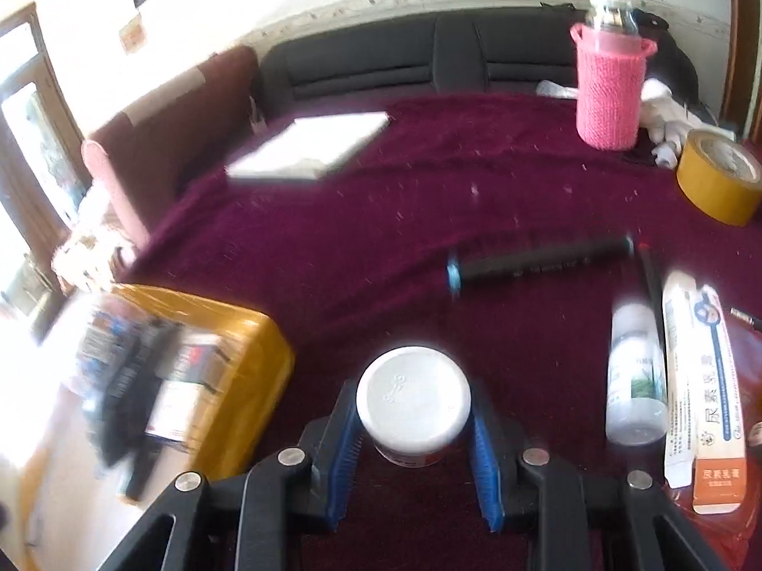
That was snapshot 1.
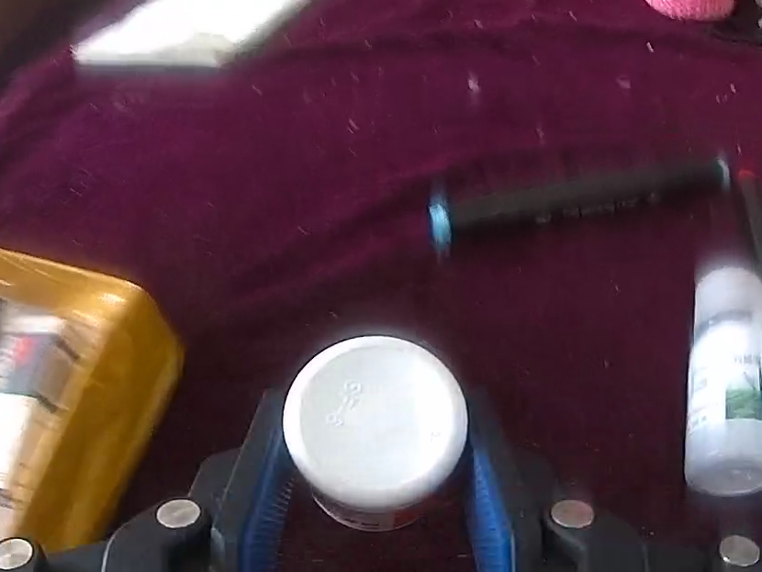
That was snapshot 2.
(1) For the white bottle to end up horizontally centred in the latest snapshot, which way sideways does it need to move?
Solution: left
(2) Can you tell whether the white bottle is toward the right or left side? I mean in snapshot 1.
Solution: right
